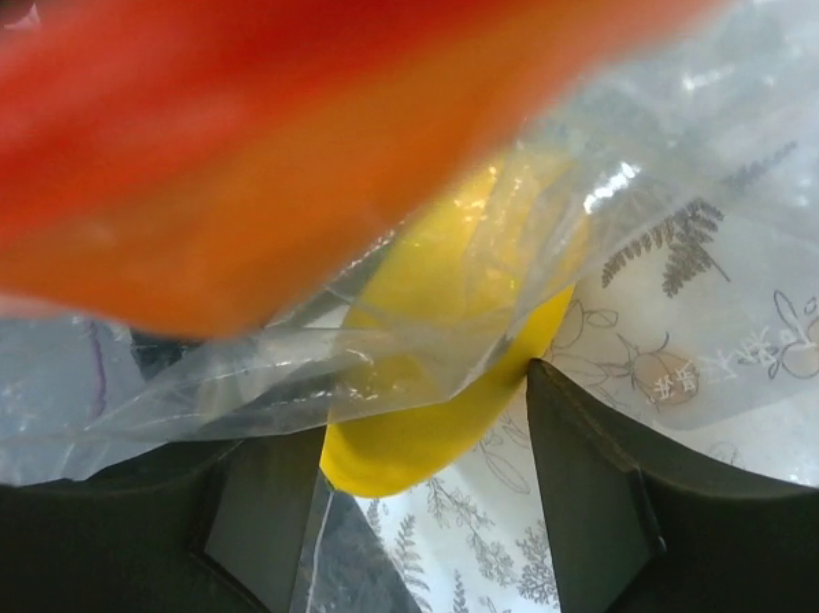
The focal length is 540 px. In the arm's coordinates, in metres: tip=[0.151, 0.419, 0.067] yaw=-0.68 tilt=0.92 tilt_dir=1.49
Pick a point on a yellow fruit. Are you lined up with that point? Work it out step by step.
Yellow fruit: pixel (432, 381)
Where the gripper would land, going straight down: (426, 373)
Error right in the picture ≈ 0.002 m
Error up in the picture ≈ -0.002 m
Picture right, in the arm's axes = (cos(yaw), sin(yaw)) = (cos(-0.68), sin(-0.68)) = (0.778, -0.629)
Picture up, in the arm's axes = (-sin(yaw), cos(yaw)) = (0.629, 0.778)
Move = error right × picture right + error up × picture up = 0.002 × (0.778, -0.629) + (-0.002) × (0.629, 0.778) = (0.000, -0.003) m
Goal = tip + move = (0.151, 0.419) + (0.000, -0.003) = (0.151, 0.416) m
Distance to move = √(0.000² + (-0.003)²) = 0.003 m
Lined up (within 0.02 m)? 0.003 < 0.02, so yes
